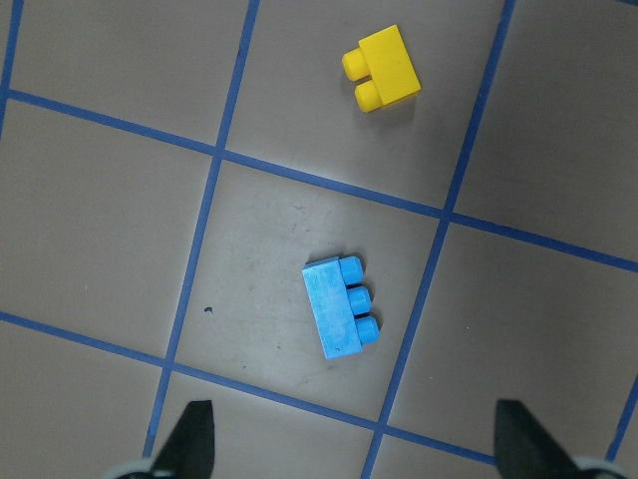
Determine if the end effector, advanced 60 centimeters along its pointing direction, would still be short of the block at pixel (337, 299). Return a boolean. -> False
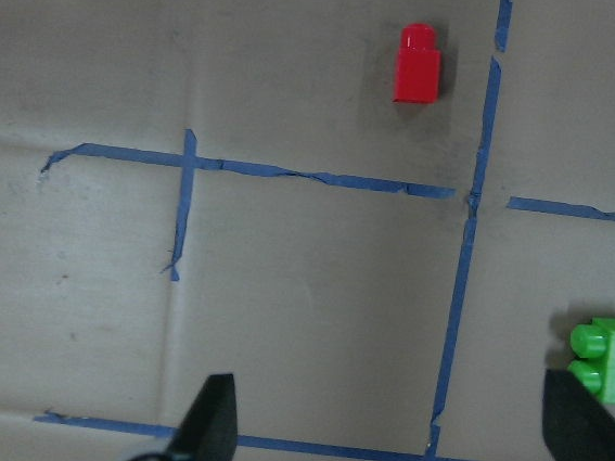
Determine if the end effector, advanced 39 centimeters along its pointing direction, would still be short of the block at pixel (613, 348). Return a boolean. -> False
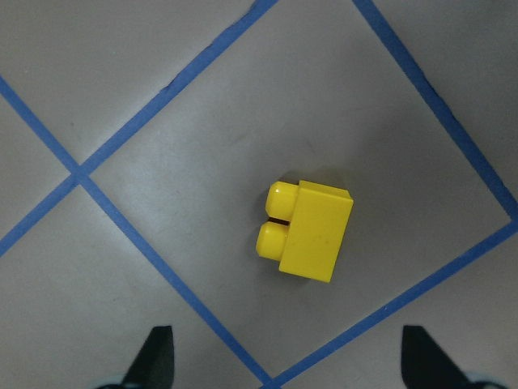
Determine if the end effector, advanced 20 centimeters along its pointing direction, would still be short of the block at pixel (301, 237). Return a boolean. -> False
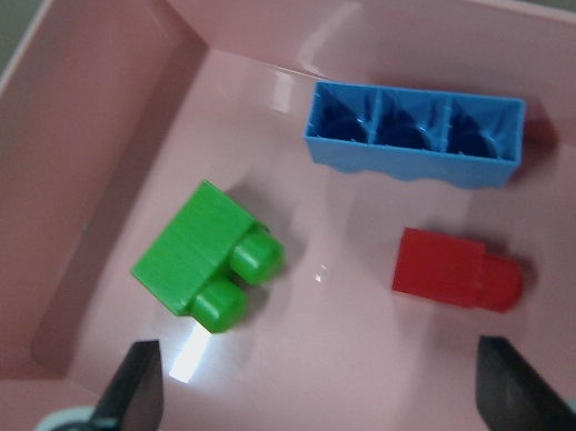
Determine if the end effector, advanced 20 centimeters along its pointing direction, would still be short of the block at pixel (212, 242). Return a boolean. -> False
